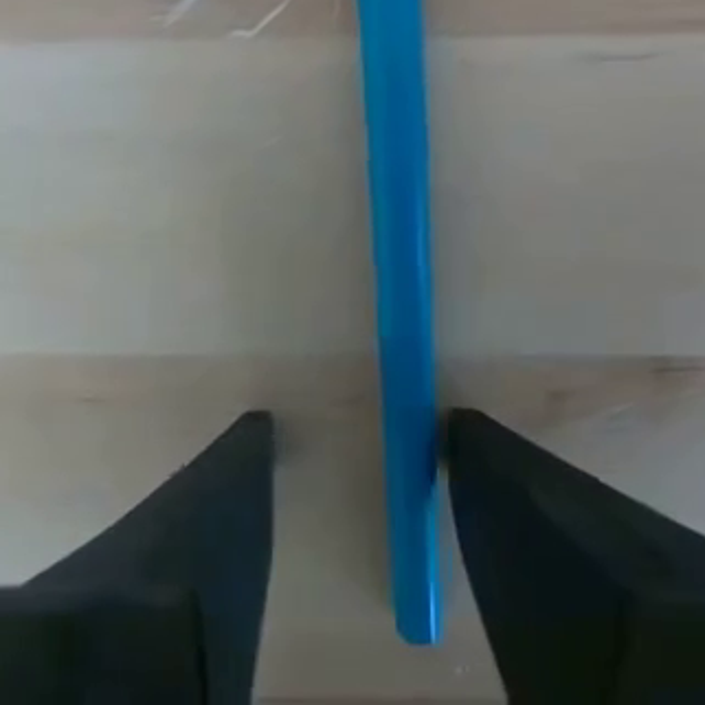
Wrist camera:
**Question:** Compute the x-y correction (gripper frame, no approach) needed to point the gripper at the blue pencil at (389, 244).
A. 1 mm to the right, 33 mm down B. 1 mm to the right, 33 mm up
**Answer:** B. 1 mm to the right, 33 mm up

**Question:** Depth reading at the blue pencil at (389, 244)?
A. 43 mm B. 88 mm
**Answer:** B. 88 mm

